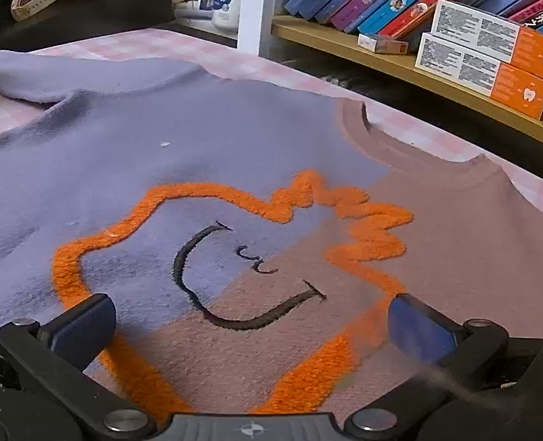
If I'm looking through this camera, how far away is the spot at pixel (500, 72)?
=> 13.8 inches
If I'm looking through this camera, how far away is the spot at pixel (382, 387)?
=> 5.8 inches
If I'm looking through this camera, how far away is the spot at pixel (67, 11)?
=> 19.4 inches
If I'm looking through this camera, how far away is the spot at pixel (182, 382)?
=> 5.5 inches
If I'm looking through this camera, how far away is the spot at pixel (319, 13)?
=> 20.1 inches
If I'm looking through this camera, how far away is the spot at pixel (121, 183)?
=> 9.1 inches
